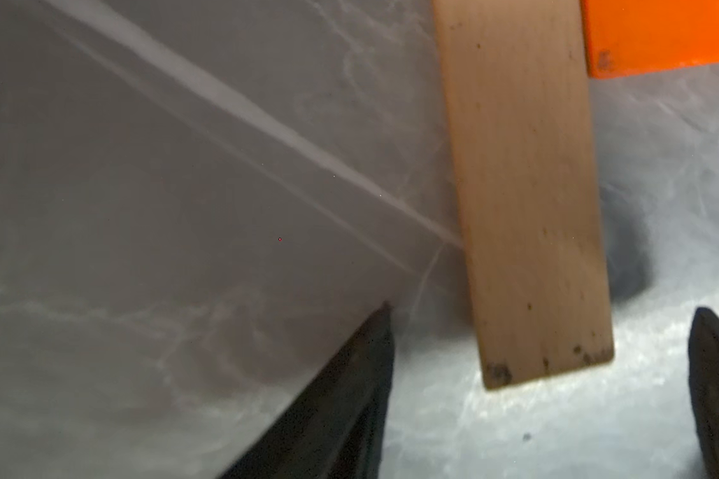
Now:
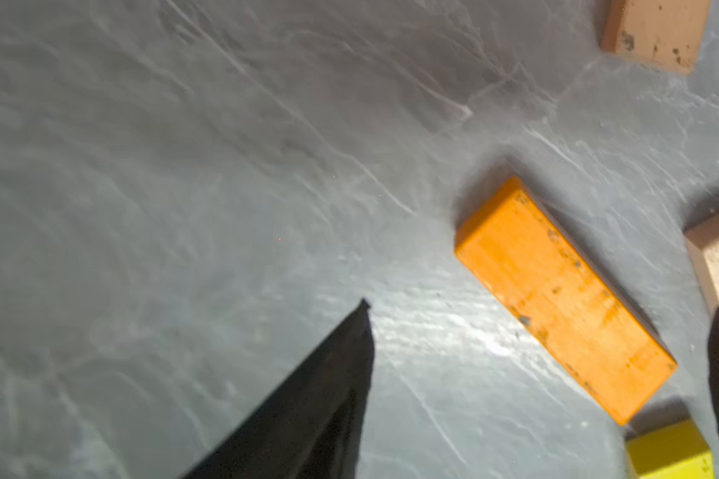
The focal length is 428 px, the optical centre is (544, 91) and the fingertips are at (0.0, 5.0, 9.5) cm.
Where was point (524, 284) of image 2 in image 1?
out of view
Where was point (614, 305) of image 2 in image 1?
out of view
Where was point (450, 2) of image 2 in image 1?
[255, 393]
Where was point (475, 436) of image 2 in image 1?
out of view
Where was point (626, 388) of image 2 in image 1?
out of view
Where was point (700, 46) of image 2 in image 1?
[613, 318]
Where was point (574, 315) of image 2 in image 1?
out of view
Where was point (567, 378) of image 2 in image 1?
out of view
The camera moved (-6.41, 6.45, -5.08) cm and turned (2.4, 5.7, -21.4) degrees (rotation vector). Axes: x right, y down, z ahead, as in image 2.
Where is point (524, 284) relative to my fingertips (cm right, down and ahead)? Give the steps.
Match in image 1: out of view, so can't triangulate
Estimated depth ≈ 13.7 cm
Right of the camera ≈ -0.6 cm
Down from the camera ≈ 5.8 cm
From the fingertips = (right, down, depth) - fingertips = (-0.6, 5.8, 13.7) - (0.0, 5.0, 9.5) = (-0.6, 0.8, 4.2) cm
Would closing now pinch that exact spot? no
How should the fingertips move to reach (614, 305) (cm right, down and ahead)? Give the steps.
Match in image 1: out of view, so can't triangulate
Estimated depth ≈ 14.4 cm
Right of the camera ≈ 2.4 cm
Down from the camera ≈ 6.7 cm
From the fingertips = (right, down, depth) - fingertips = (2.4, 6.7, 14.4) - (0.0, 5.0, 9.5) = (2.4, 1.7, 4.9) cm
Would closing now pinch that exact spot? no
